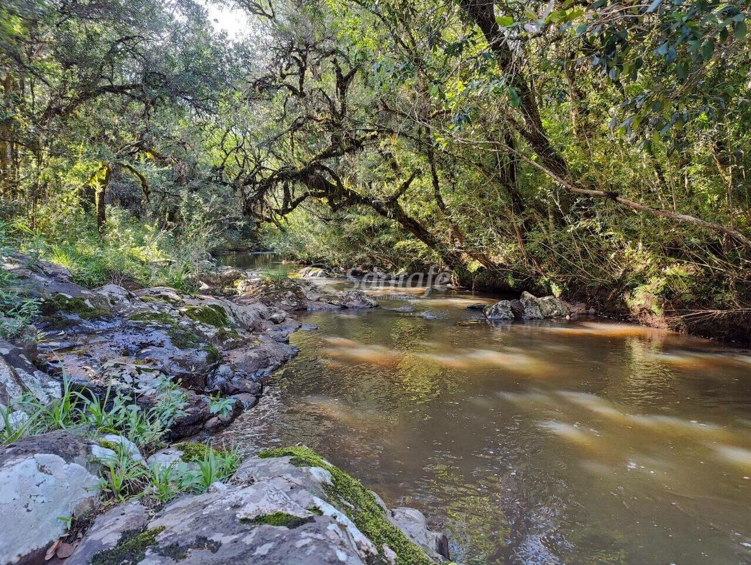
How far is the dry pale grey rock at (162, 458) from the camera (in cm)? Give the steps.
Endpoints: (147, 465), (182, 451)
Actual size ≈ 19.4 cm
Size in pixels = √((182 − 147)² + (465 − 451)²) = 38 px
Focal length ≈ 410 px
Depth = focal length × actual size / size in pixels = 410 × 19.4 / 38 = 209.3 cm
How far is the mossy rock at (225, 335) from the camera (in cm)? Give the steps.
Endpoints: (217, 329), (239, 338)
Actual size ≈ 36.1 cm
Size in pixels = √((239 − 217)² + (338 − 329)²) = 24 px
Depth = focal length × actual size / size in pixels = 410 × 36.1 / 24 = 616.7 cm
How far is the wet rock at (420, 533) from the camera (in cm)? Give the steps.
Endpoints: (395, 508), (450, 559)
Actual size ≈ 41.3 cm
Size in pixels = √((450 − 395)² + (559 − 508)²) = 75 px
Depth = focal length × actual size / size in pixels = 410 × 41.3 / 75 = 225.8 cm
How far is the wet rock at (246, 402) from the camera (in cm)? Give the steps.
Endpoints: (238, 393), (251, 407)
Actual size ≈ 22.8 cm
Size in pixels = √((251 − 238)² + (407 − 393)²) = 19 px
Depth = focal length × actual size / size in pixels = 410 × 22.8 / 19 = 492.0 cm
